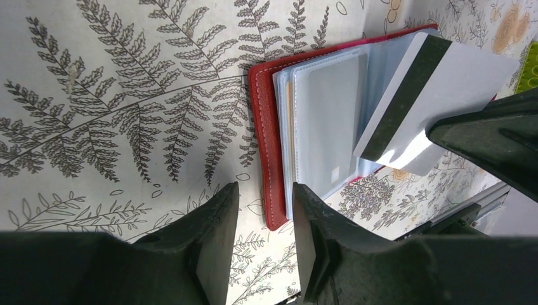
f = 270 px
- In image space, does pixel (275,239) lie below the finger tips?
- Yes.
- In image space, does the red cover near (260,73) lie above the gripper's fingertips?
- Yes.
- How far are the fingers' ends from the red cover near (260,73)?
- 2.4 in.
